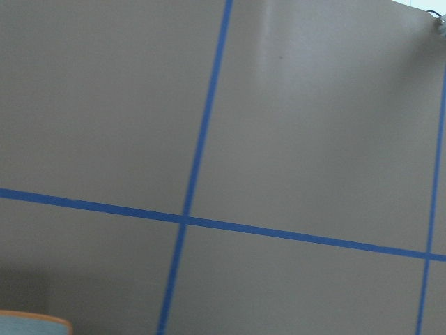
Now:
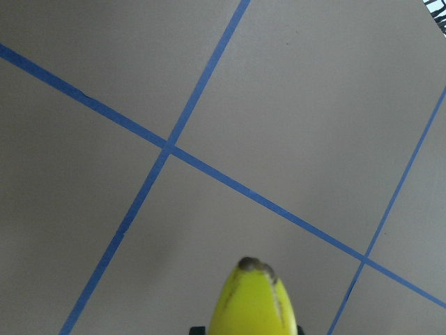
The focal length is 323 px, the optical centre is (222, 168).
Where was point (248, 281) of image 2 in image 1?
out of view
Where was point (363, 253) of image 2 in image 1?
out of view
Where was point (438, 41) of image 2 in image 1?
out of view
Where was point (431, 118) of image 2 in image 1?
out of view
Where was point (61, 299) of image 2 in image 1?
out of view
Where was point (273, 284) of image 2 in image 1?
out of view
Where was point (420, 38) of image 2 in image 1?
out of view
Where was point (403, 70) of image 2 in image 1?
out of view
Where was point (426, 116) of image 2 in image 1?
out of view
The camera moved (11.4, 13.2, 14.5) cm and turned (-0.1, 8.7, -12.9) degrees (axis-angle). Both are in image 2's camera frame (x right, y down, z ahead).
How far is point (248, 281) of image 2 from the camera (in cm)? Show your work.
Match in image 1: out of view, so can't triangulate
Depth by eye ~ 14.5 cm
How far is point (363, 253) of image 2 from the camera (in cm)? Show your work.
Match in image 1: out of view, so can't triangulate
Depth by eye ~ 54.2 cm
